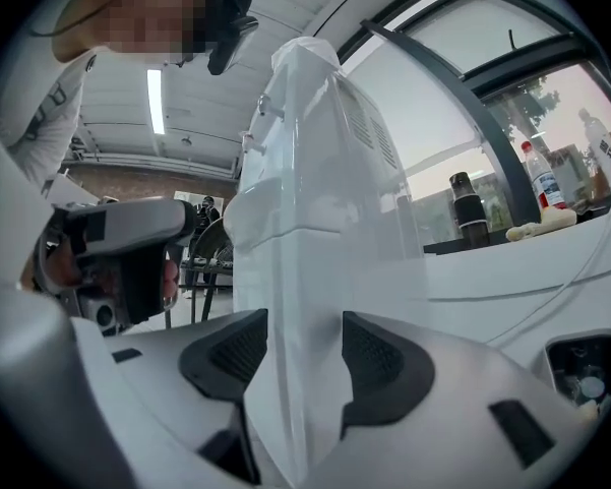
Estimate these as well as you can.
The range from the camera to pixel (264, 129) is 33.1 cm.
Along the camera's viewing axis, pixel (218, 155) is 287.2 cm out.
Seen from the camera, pixel (189, 180) lies at a depth of 287.5 cm.
